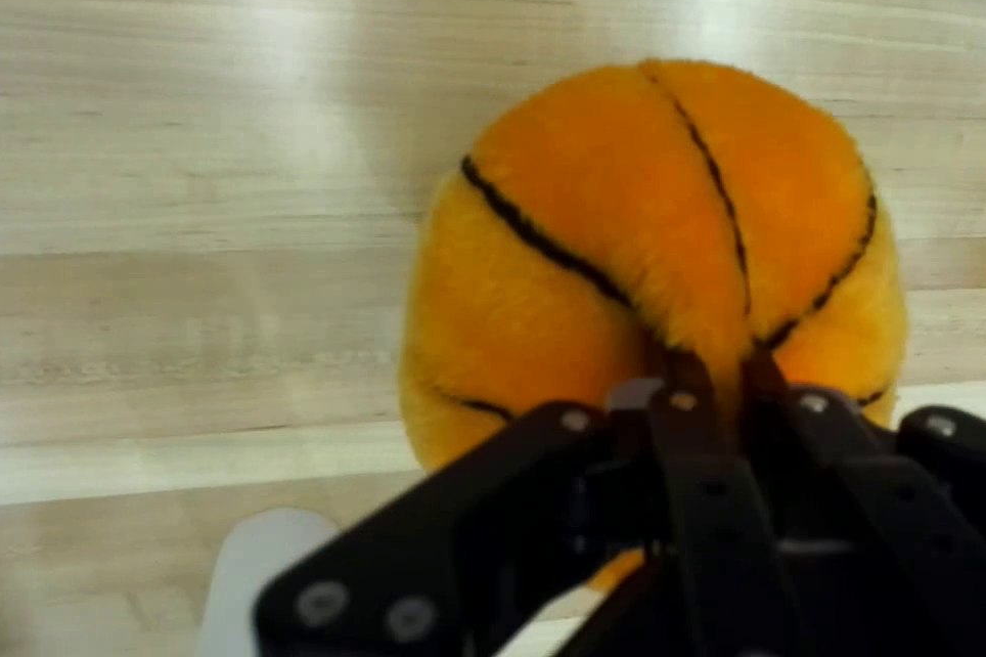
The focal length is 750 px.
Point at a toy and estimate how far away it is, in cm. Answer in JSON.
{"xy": [659, 215], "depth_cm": 15.1}
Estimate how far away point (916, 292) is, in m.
0.341
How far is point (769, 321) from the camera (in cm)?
15.2
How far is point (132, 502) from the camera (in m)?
0.299
